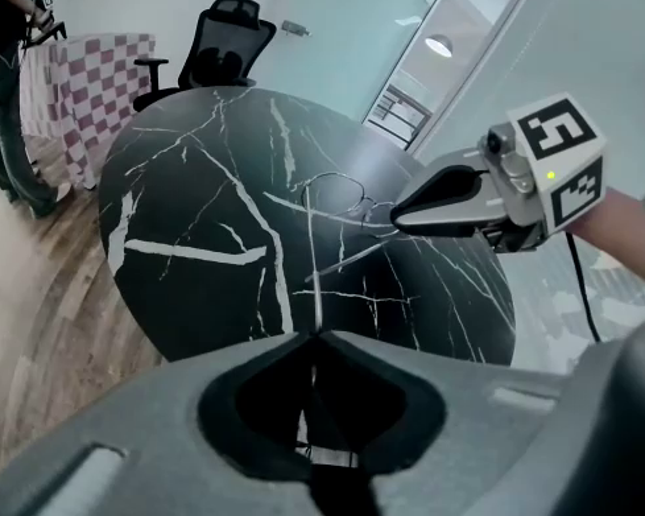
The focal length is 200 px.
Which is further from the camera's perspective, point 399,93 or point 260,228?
point 399,93

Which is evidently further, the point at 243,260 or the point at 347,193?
the point at 347,193

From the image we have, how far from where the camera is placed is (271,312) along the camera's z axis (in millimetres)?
130

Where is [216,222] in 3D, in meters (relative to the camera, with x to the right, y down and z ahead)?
(-0.085, -0.028, 0.148)

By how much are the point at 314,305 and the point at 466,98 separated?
1.041 meters

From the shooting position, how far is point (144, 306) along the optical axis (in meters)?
0.094

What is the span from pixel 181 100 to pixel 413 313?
0.460 meters

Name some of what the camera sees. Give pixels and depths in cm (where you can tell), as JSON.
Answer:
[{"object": "black marble tabletop", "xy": [184, 221], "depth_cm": 13.5}, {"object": "glasses", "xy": [339, 186]}]

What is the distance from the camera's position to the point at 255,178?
7.78 inches

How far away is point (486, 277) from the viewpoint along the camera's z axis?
0.312m

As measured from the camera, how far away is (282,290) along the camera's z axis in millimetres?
142

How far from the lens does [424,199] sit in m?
0.186

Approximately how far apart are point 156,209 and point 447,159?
28.0cm

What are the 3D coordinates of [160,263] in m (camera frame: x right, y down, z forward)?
(-0.107, 0.006, 0.111)

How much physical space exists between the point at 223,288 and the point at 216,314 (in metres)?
0.018

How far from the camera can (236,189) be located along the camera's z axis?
17.7 cm

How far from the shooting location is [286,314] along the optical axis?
0.133 meters

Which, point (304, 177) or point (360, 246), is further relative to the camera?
point (304, 177)
